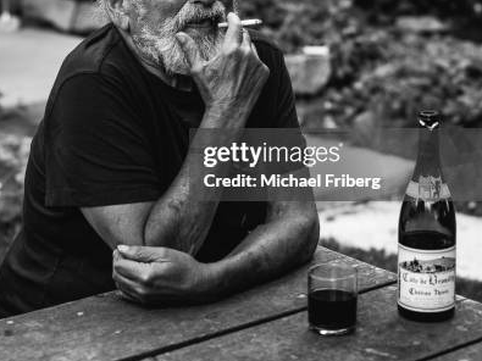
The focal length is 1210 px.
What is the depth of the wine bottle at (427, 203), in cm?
227.9
